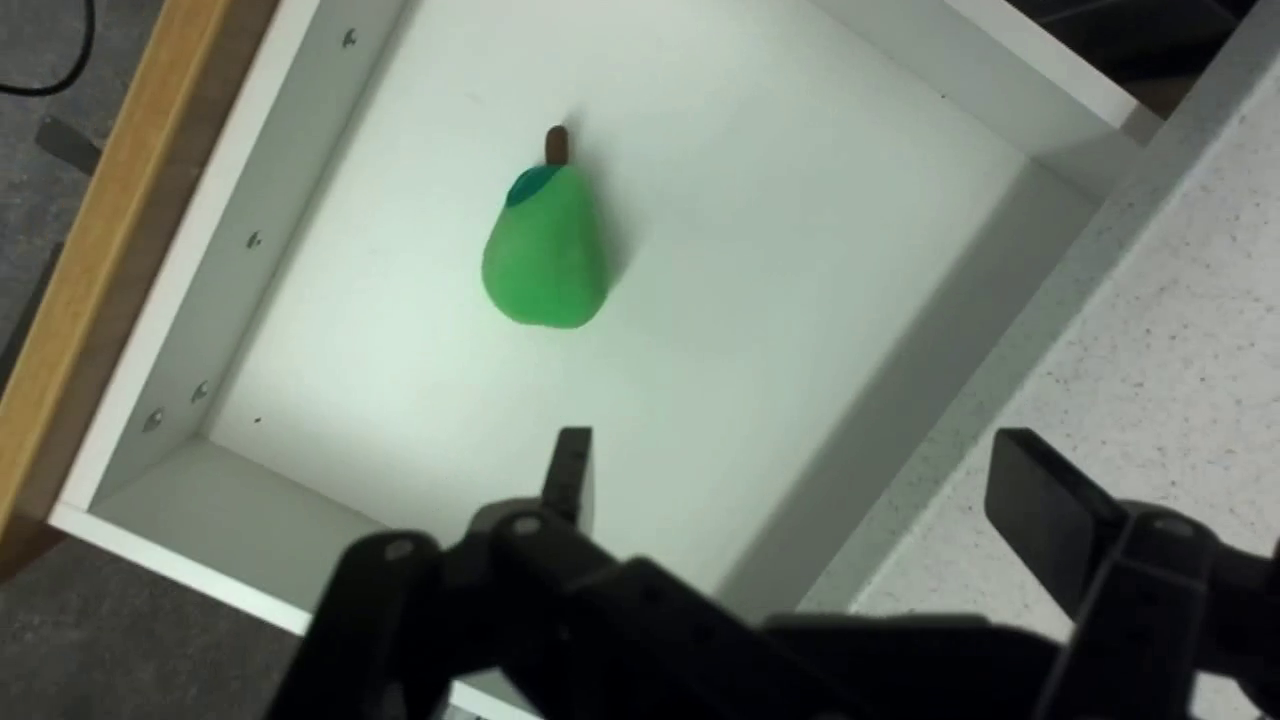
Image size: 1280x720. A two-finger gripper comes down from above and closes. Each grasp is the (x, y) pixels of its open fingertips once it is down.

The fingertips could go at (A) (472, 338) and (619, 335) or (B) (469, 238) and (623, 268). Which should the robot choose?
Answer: B

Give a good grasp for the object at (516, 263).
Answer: [[467, 245], [619, 246]]

